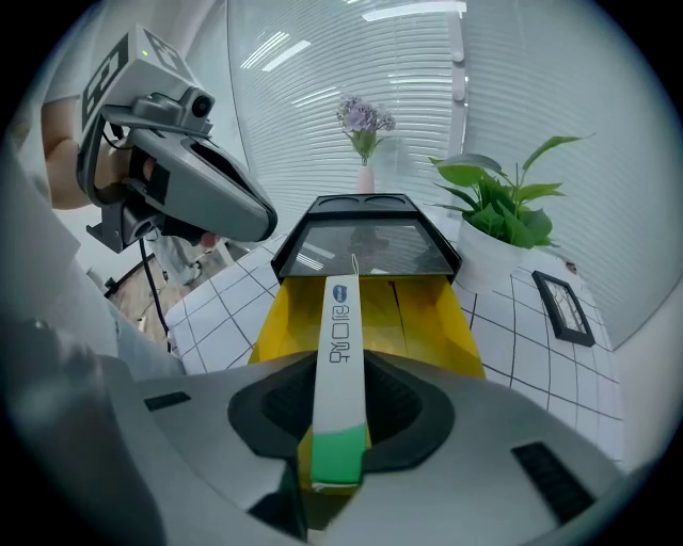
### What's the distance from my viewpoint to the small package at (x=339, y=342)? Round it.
0.09 meters

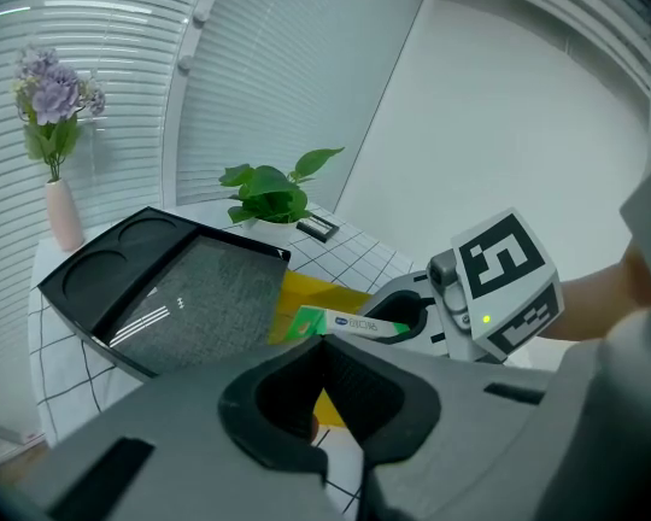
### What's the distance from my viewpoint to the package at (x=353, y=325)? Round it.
0.17 meters

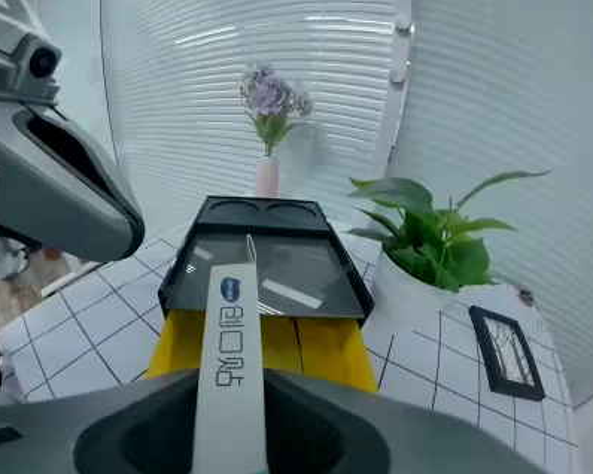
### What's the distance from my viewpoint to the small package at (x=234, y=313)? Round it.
0.09 meters

